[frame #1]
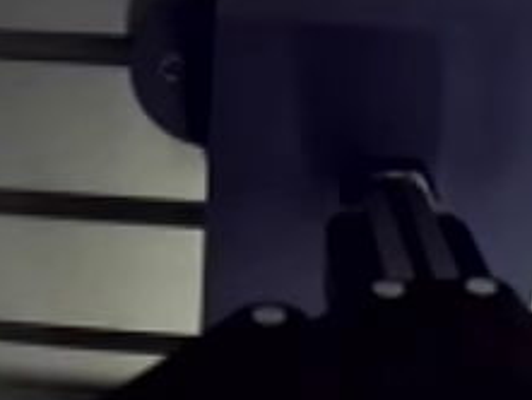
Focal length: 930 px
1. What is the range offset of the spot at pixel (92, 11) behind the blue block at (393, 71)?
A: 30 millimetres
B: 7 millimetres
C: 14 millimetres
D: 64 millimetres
D
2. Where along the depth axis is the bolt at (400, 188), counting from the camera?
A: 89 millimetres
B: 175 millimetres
B
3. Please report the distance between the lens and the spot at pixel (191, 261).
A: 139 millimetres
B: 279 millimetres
B
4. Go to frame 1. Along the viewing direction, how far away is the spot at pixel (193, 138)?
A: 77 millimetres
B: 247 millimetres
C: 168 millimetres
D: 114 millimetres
B
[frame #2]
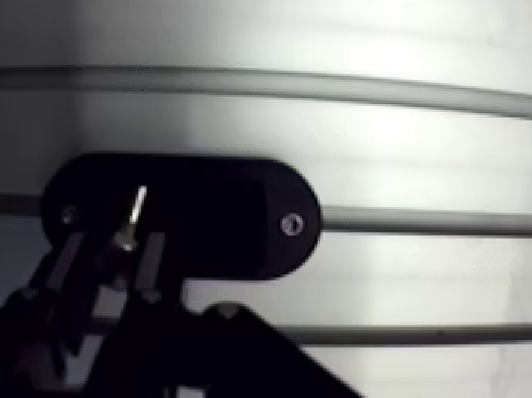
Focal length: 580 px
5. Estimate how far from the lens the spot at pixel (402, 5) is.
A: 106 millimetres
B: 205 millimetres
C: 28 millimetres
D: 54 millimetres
B
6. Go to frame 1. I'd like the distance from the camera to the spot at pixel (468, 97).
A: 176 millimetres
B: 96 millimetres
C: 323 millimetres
A
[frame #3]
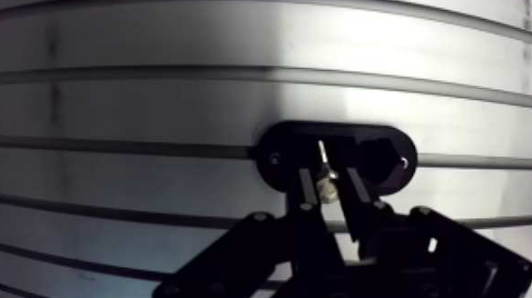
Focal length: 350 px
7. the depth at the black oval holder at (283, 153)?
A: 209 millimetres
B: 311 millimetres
A
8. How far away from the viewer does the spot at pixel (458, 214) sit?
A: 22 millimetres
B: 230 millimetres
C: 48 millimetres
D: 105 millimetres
B
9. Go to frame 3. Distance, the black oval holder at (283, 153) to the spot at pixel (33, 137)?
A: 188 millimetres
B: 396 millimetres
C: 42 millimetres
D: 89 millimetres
A
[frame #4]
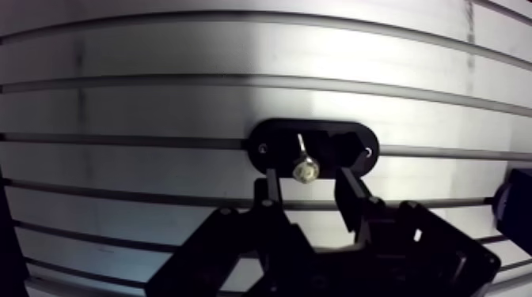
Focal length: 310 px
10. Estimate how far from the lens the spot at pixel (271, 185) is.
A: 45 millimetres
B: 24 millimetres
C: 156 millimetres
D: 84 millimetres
C
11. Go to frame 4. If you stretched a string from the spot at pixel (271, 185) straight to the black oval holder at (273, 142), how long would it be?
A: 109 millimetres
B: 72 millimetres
B
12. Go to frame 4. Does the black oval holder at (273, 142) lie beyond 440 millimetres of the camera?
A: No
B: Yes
A
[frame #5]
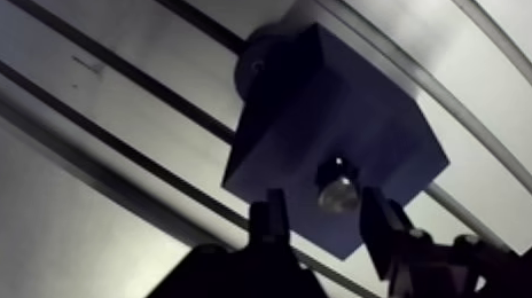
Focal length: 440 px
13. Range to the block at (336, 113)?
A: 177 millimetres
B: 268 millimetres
A
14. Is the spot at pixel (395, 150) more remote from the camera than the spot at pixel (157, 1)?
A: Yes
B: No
B
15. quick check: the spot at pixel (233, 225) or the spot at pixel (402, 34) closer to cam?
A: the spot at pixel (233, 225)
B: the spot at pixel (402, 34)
B
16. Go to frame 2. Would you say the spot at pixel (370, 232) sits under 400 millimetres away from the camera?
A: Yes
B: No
A
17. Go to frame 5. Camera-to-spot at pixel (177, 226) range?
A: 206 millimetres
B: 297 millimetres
B
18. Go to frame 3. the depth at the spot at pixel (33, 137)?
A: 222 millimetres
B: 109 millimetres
A
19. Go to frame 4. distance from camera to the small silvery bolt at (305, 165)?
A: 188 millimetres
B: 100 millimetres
A
